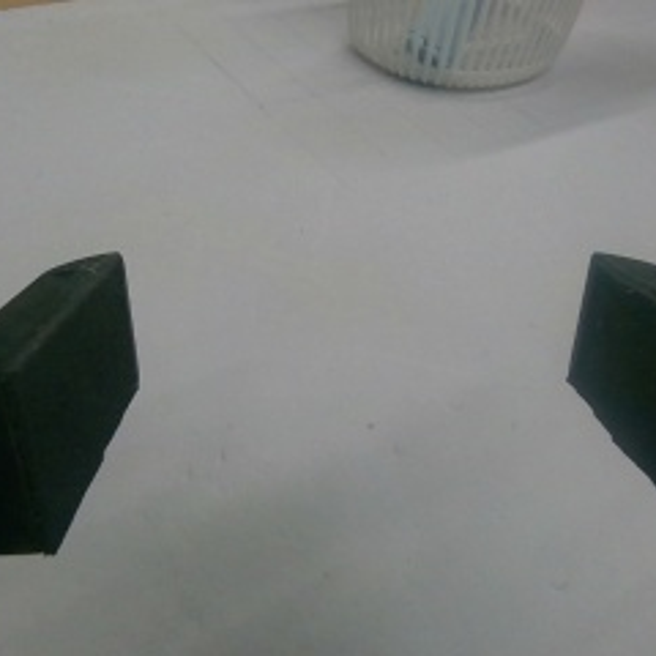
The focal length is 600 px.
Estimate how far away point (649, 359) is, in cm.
8.7
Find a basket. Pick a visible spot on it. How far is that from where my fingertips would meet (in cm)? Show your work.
Where the fingertips would meet: at (351, 302), depth ~ 10.8 cm
Basket: at (463, 34), depth ~ 29.0 cm
Forward = object depth - fingertip depth = 29.0 - 10.8 = 18.2 cm
Right of the fingertips ~ 6.3 cm
Down from the fingertips ~ -14.0 cm
Distance = sqrt(forward**2 + right**2 + down**2) = sqrt(18.2**2 + 6.3**2 + (-14.0)**2) = 23.8 cm
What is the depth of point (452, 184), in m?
0.257
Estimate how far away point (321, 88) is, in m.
0.303
